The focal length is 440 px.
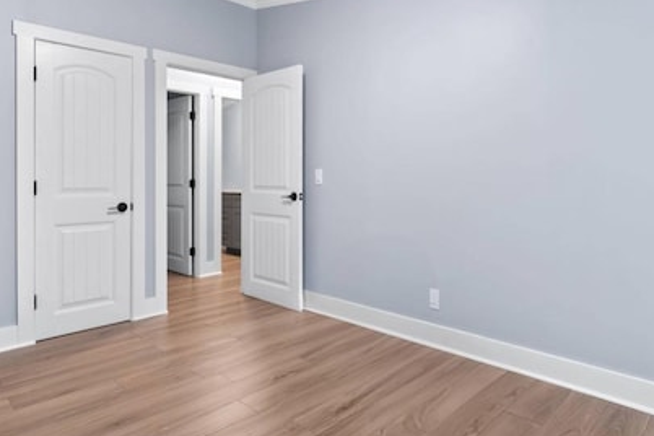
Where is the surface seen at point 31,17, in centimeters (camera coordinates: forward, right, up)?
(311, -208, 143)

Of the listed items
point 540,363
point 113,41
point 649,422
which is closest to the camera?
point 649,422

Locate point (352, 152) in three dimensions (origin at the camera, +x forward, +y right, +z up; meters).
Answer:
(3.89, 0.23, 0.60)

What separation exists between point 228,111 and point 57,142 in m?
4.52

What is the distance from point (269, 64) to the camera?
441 cm

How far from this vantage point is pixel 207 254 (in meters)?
5.64

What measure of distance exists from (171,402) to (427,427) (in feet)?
4.62

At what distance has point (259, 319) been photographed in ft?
13.2

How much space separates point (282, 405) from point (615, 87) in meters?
2.73

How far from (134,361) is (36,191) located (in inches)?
55.5

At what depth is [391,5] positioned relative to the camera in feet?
11.5

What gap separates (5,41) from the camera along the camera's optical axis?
119 inches

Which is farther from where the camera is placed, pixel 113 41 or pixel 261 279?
pixel 261 279

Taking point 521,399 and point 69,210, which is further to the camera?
point 69,210

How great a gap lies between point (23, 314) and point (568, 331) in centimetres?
372

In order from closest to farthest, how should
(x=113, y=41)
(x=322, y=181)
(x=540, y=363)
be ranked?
1. (x=540, y=363)
2. (x=113, y=41)
3. (x=322, y=181)

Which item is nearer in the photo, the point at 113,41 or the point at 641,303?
the point at 641,303

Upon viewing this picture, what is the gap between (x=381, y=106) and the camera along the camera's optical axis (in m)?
3.66

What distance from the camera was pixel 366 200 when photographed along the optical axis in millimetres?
3839

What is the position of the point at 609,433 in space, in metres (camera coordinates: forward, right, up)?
(2.33, 1.47, -1.11)

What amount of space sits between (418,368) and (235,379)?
1.21 meters

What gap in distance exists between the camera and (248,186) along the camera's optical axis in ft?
15.0

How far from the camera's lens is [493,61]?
302 centimetres
